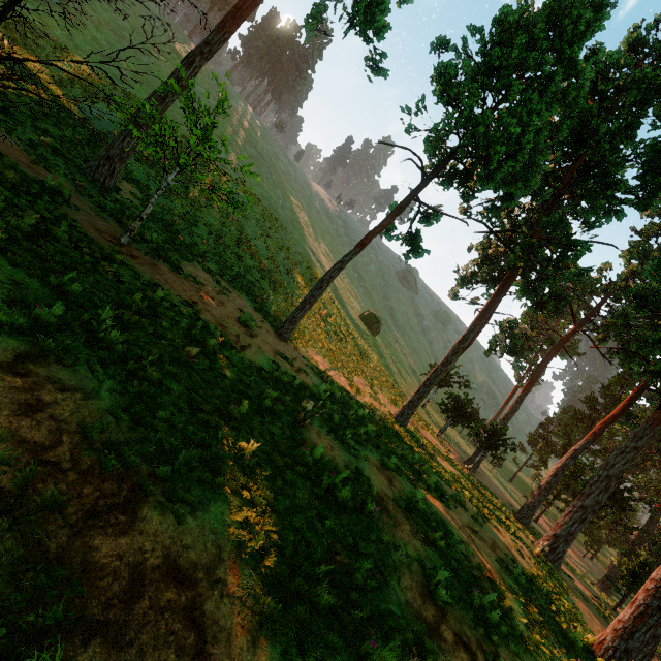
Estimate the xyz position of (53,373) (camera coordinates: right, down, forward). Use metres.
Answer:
(-3.41, 0.53, 4.06)

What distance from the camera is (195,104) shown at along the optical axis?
136 ft

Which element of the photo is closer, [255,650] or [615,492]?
[255,650]

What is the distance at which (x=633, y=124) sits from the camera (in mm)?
20891

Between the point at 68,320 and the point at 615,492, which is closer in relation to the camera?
the point at 68,320

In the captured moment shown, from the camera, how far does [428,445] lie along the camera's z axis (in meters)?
23.4

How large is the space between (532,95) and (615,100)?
37.8 feet

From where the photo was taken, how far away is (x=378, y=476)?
29.3ft

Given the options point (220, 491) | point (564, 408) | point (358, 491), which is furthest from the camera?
point (564, 408)

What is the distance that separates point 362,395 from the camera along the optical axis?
21688 mm

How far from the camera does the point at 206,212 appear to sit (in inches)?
909

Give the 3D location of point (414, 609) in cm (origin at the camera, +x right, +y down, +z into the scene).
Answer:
(140, 464, 549)

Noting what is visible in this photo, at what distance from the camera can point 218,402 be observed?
20.9 feet

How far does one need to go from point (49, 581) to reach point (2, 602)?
0.28m

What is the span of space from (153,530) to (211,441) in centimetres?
171

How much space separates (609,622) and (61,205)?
27759 millimetres

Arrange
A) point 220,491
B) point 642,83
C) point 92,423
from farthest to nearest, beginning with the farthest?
point 642,83, point 220,491, point 92,423

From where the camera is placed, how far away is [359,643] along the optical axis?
14.1ft

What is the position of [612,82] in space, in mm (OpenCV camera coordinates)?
(16346, -14374, 19125)

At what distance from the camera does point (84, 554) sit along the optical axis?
2.89 meters

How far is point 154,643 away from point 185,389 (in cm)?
353

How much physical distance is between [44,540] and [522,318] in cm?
4054

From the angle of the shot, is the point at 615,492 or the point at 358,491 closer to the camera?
the point at 358,491
